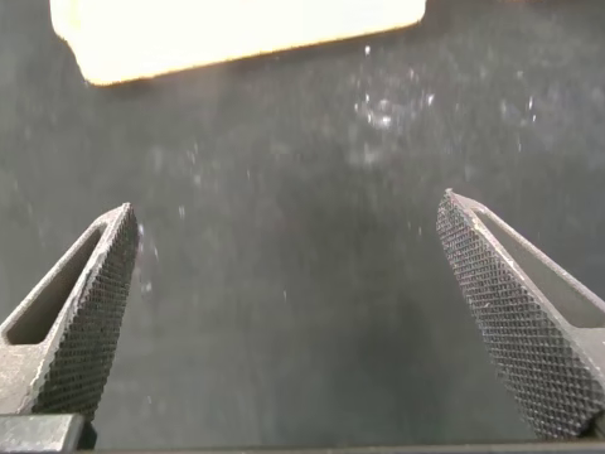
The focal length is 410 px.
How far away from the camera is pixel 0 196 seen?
14.71 inches

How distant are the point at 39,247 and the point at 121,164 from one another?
11.2 centimetres

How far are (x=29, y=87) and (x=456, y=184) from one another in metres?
0.466

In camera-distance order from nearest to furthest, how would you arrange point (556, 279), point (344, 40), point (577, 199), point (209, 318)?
1. point (556, 279)
2. point (209, 318)
3. point (577, 199)
4. point (344, 40)

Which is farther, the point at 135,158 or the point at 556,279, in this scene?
the point at 135,158

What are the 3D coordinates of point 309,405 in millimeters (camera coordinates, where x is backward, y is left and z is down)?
(-330, -5, 143)

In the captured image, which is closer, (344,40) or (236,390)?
(236,390)

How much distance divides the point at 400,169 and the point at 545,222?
0.139 m

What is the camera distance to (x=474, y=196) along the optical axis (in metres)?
0.408

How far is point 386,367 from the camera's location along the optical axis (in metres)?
0.346

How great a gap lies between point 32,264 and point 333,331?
28.3 centimetres

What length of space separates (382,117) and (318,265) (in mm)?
174

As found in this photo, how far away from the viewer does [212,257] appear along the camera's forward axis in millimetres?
369

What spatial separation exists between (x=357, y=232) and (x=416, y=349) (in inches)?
4.43

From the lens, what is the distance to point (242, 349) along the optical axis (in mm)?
341

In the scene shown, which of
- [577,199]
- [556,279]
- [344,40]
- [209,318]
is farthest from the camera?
[344,40]

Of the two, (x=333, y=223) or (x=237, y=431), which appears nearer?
(x=237, y=431)

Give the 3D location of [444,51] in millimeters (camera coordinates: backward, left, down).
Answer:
(-470, -156, -195)

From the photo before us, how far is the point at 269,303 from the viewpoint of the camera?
0.357 m

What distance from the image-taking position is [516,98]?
45.2 centimetres

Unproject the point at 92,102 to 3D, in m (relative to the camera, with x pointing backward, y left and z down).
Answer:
(-0.418, 0.228, -0.136)

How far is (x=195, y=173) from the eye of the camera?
398 millimetres

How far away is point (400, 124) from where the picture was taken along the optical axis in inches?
17.04
